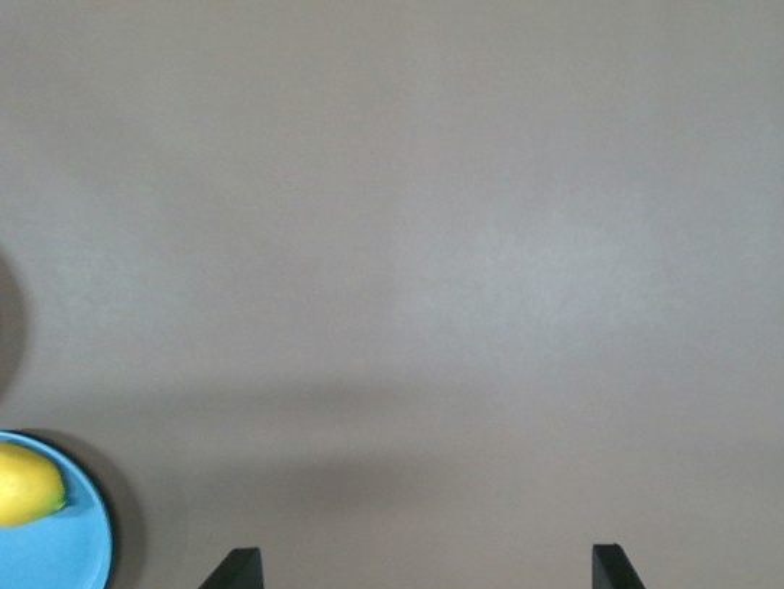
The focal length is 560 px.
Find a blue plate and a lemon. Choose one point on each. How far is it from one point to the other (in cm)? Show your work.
Blue plate: pixel (67, 579), depth ≈ 48.6 cm
Lemon: pixel (25, 484), depth ≈ 44.9 cm
Gap in the image plane ≈ 9.3 cm
Depth gap = 48.6 - 44.9 = 3.7 cm
Total distance = √(gap in the image plane² + depth gap²) = √(9.3² + 3.7²) = 10.0 cm
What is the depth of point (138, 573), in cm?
50.0
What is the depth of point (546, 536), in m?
0.508
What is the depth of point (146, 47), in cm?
47.6
